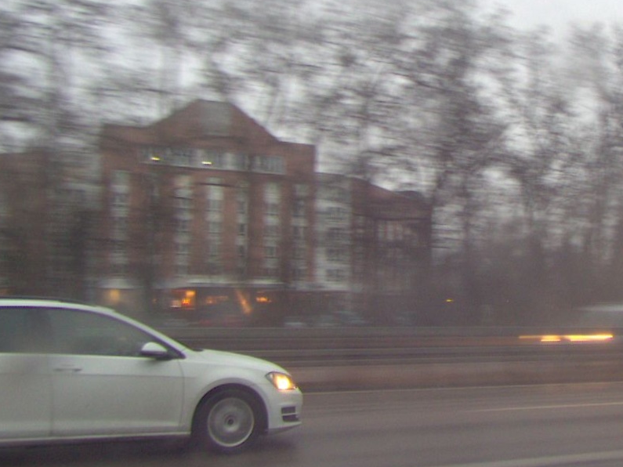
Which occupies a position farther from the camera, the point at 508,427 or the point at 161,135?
the point at 161,135

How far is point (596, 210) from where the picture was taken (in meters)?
36.7

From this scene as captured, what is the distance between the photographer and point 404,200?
123ft

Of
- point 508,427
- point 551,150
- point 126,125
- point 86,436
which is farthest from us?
point 551,150

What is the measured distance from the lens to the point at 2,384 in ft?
22.9

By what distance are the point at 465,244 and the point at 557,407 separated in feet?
77.7

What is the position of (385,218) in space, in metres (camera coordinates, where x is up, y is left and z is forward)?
(0.75, -3.81, 39.02)

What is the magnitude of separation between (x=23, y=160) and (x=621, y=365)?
89.7ft

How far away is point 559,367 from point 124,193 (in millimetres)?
20275

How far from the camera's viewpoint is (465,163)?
129 feet

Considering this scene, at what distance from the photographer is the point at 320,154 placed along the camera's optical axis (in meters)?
34.9

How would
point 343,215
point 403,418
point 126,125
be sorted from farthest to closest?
point 343,215 → point 126,125 → point 403,418

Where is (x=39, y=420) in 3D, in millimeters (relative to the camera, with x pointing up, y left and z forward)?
(-1558, 2294, 7009)

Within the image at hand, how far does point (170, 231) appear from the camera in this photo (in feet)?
118

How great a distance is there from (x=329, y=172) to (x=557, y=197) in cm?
1120

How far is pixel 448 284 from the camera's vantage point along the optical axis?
137ft

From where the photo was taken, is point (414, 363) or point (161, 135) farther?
point (161, 135)

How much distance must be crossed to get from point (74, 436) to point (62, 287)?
3130 cm

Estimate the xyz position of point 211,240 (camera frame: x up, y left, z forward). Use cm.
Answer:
(-36, 420, 3470)

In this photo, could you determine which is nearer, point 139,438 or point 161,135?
point 139,438

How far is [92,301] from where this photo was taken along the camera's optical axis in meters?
37.7

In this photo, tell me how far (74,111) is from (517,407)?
25.9m

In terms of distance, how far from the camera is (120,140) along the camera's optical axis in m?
32.5
